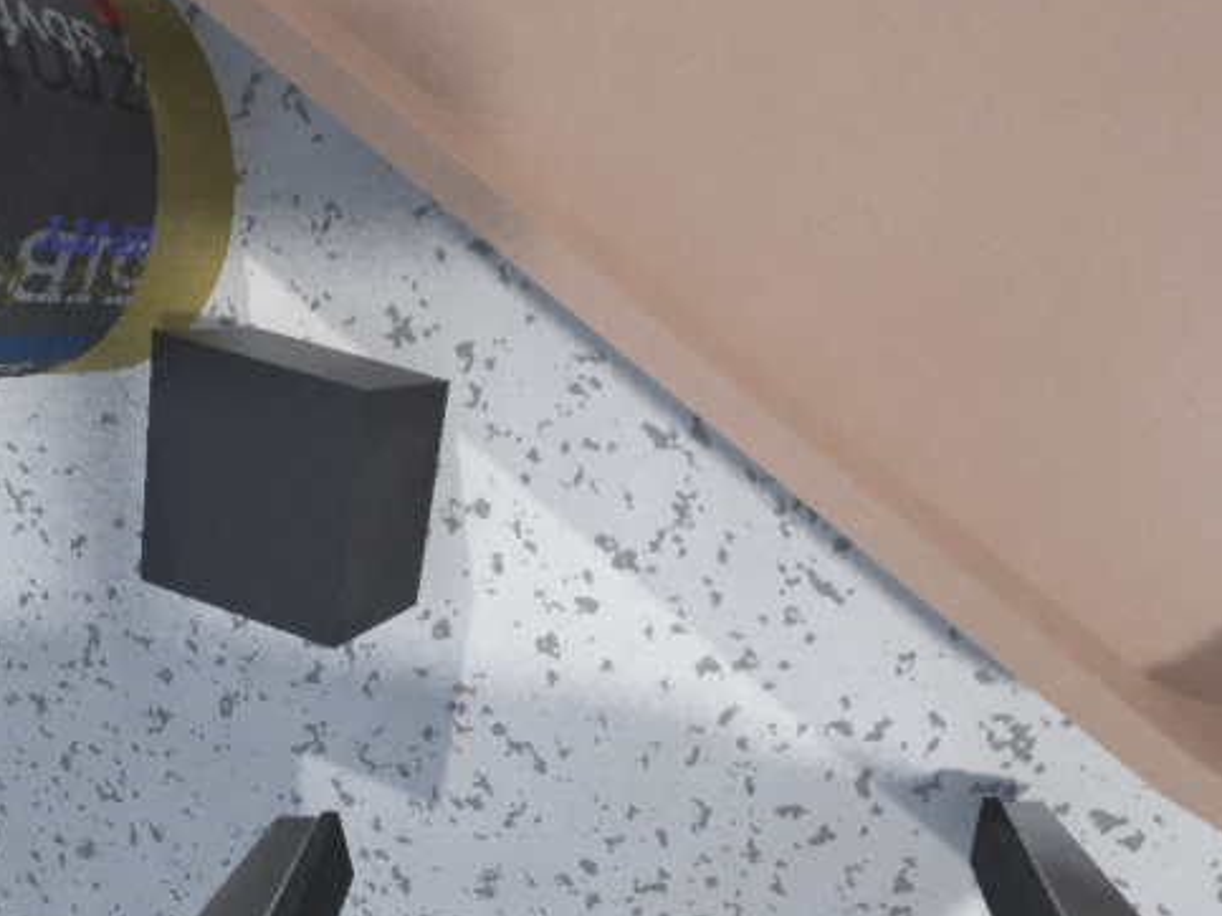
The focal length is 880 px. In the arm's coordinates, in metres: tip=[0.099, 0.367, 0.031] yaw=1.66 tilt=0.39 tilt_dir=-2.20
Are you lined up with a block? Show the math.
Block: at (289, 479)
Going straight down, the gripper lands at: (693, 777)
Offset right in the picture: about -0.052 m
Offset up in the picture: about 0.050 m
Picture right, in the arm's axes = (cos(yaw), sin(yaw)) = (cos(1.66), sin(1.66)) = (-0.089, 0.996)
Picture up, in the arm's axes = (-sin(yaw), cos(yaw)) = (-0.996, -0.089)
Move = offset right * picture right + offset up * picture up = -0.052 * (-0.089, 0.996) + 0.050 * (-0.996, -0.089) = (-0.045, -0.056) m
Goal = tip + move = (0.099, 0.367) + (-0.045, -0.056) = (0.054, 0.311) m
Length of the move = sqrt((-0.045)^2 + (-0.056)^2) = 0.072 m
Lined up (within 0.02 m)? 0.072 >= 0.02, so no
